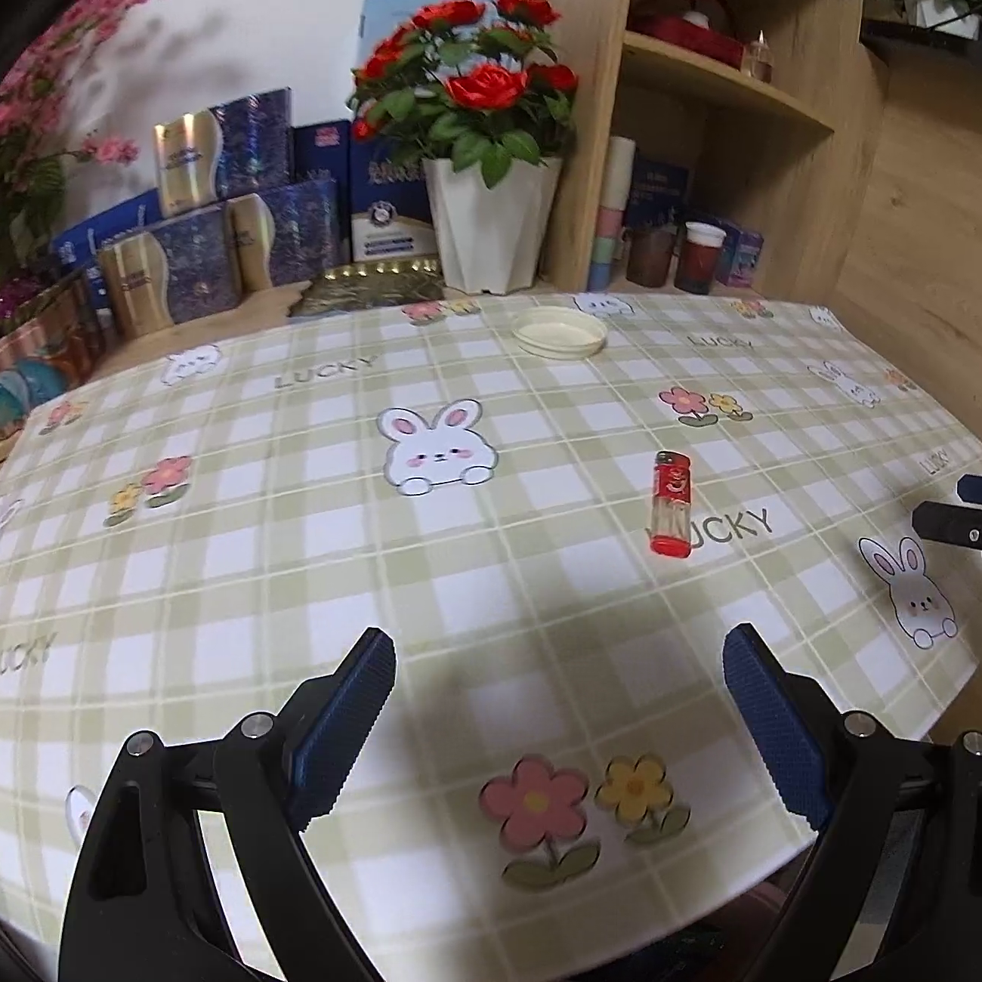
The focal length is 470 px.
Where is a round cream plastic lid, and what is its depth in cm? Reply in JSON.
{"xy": [548, 339], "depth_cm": 42.3}
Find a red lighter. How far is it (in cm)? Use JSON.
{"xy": [674, 489], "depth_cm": 27.8}
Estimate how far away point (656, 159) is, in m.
0.747
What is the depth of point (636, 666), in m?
0.202
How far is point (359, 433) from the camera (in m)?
0.298
